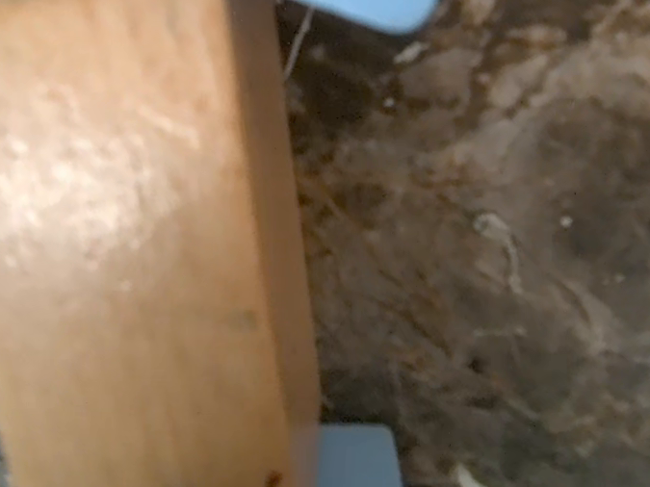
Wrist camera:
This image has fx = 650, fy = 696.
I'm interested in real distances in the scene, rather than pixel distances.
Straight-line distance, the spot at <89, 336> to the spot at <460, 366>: 0.05 m.
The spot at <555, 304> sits 0.09 m from the camera.
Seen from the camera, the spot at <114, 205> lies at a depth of 0.06 m.
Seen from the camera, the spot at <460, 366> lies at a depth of 0.10 m.
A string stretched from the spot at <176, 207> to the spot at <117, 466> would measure 0.03 m.
